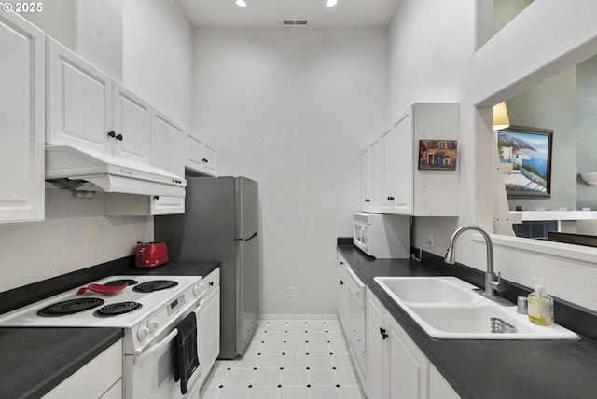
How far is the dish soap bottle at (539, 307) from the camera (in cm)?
119.9
